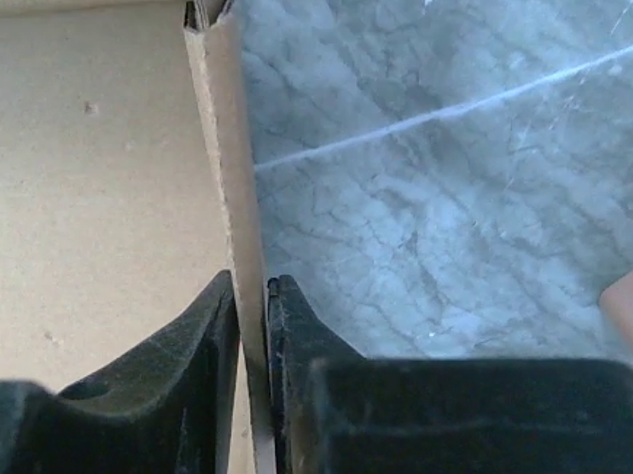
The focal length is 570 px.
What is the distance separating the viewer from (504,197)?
17.6cm

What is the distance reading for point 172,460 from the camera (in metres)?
0.060

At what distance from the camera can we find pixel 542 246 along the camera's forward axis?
0.591 feet

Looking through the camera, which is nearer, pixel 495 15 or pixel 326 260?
pixel 495 15

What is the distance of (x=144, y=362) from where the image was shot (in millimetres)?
86

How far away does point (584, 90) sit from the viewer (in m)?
0.163

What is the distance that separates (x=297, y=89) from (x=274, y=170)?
0.088 ft

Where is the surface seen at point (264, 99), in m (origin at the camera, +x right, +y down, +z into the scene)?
(-0.016, -0.043, 0.175)

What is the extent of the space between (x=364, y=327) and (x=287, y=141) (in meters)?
0.069

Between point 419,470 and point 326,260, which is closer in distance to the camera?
point 419,470

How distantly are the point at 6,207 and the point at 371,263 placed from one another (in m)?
0.123

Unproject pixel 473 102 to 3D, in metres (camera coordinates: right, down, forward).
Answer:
(0.045, -0.039, 0.168)

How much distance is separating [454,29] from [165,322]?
135 mm

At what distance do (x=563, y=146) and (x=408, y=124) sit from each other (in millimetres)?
45

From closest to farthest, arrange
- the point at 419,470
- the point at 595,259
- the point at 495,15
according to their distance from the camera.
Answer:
the point at 419,470, the point at 495,15, the point at 595,259

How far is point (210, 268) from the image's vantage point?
7.60 inches

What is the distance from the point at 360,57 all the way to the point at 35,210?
0.383ft

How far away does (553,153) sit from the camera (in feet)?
0.557

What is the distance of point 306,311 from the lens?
0.376 ft

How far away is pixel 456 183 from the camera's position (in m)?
0.177

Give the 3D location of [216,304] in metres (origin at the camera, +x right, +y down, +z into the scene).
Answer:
(-0.021, 0.014, 0.117)

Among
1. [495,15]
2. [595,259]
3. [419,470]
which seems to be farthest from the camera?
[595,259]

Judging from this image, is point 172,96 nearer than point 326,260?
Yes
